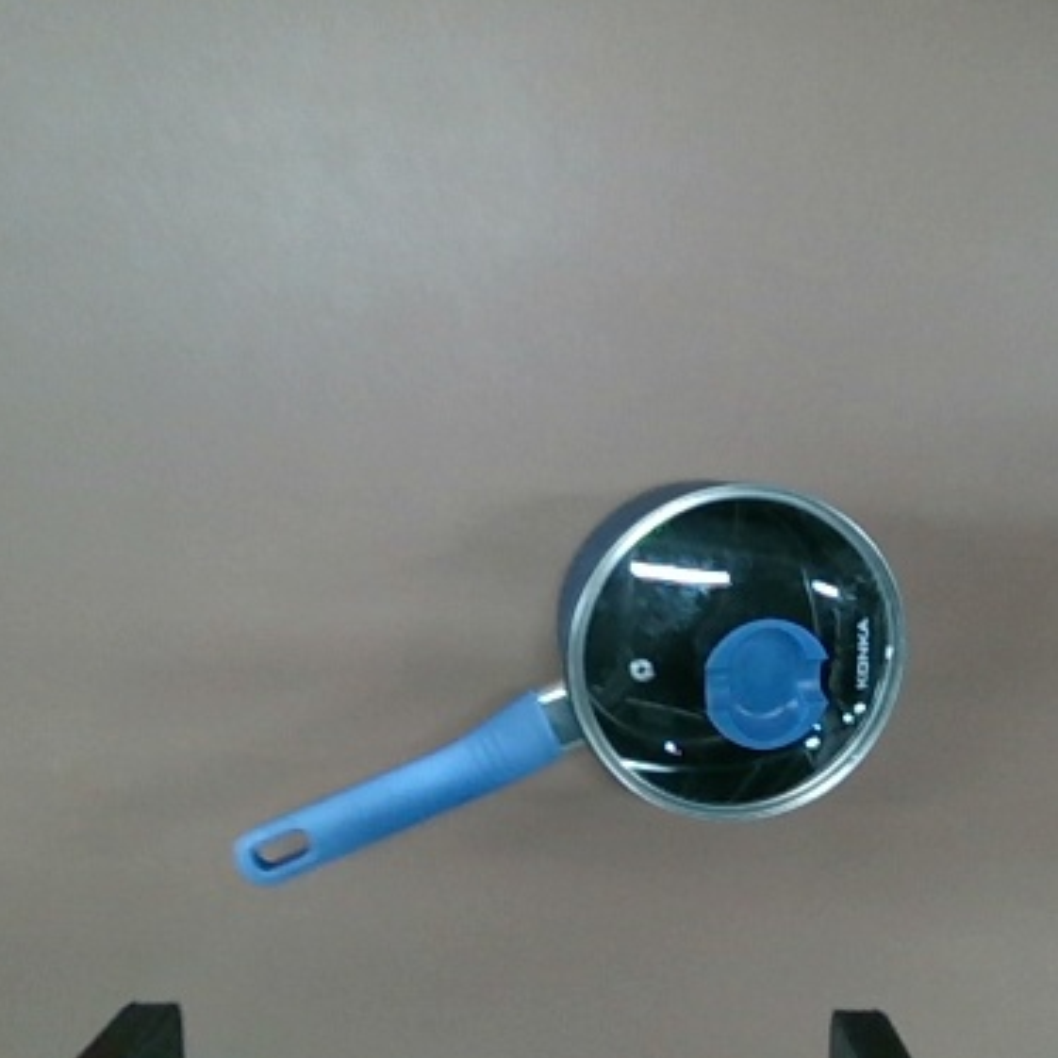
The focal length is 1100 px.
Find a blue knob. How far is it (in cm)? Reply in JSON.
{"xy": [762, 674], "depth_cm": 50.2}
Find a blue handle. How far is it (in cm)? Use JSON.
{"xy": [510, 745], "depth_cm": 53.7}
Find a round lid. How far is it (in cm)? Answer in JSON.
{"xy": [736, 623], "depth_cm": 53.4}
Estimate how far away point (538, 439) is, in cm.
59.2
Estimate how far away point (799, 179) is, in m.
0.583
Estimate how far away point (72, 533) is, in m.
0.567
